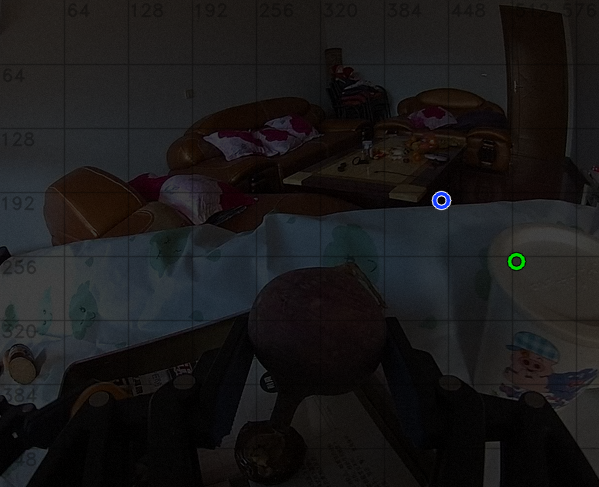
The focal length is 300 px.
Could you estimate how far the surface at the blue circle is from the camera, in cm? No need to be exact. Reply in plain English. From the viewpoint of this photo, the surface at the blue circle is 160 cm away.
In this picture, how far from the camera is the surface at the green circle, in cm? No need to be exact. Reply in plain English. The surface at the green circle appears at a camera distance of 12 cm.
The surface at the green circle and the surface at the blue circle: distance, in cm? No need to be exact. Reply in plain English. The distance separating the surface at the green circle and the surface at the blue circle is roughly 166 cm.
